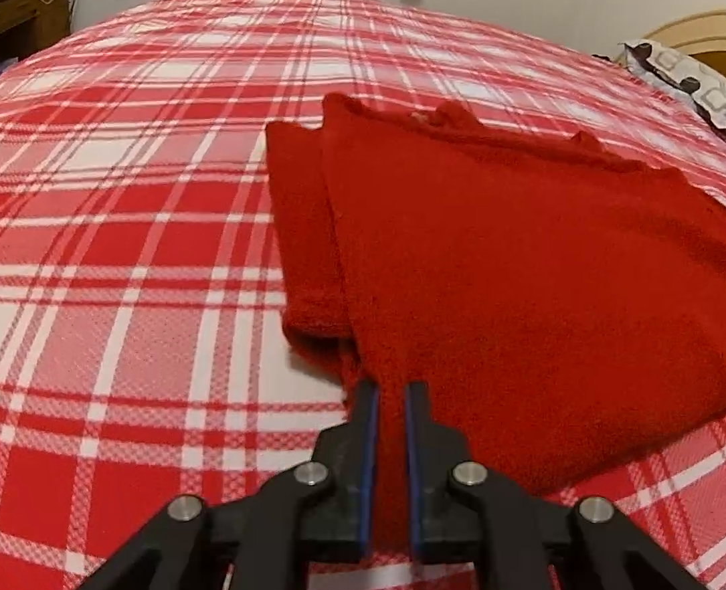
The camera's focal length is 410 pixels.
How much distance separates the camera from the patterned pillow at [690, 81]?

30.0 in

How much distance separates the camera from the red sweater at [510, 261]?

6.7 in

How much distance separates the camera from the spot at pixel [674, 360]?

5.7 in

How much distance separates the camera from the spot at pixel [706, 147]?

21.4 in

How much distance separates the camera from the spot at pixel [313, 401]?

5.4 in

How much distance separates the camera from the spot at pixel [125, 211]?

7.5 in

